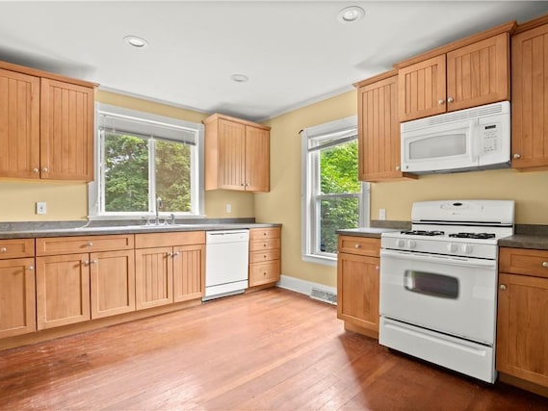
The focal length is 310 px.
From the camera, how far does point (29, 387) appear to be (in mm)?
2001

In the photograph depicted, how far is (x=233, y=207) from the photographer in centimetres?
458

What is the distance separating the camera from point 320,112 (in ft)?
12.5

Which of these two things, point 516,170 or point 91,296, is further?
point 91,296

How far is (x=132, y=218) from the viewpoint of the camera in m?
3.62

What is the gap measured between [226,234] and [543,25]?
3.36 metres

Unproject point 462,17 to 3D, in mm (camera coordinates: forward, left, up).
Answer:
(2150, -1351, 1342)

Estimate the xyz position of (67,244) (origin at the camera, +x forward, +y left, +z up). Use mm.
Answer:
(2741, 1784, -334)

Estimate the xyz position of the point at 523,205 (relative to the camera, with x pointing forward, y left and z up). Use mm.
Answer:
(2240, -1873, 1)

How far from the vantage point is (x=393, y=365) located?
7.19ft

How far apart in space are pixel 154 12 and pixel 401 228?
272cm

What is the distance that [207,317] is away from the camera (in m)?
3.18

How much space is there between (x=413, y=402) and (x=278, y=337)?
3.88ft

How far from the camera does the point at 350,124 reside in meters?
3.46

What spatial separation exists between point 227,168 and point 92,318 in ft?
7.31

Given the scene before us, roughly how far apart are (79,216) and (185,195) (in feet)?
4.05

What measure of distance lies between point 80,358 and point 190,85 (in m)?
2.73

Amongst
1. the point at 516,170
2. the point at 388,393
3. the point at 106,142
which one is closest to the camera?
the point at 388,393

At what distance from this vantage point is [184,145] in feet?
13.7

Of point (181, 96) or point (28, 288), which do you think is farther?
point (181, 96)

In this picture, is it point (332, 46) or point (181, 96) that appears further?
point (181, 96)

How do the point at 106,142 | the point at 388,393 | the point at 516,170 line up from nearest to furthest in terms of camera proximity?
the point at 388,393 < the point at 516,170 < the point at 106,142

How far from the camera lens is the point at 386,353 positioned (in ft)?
7.76
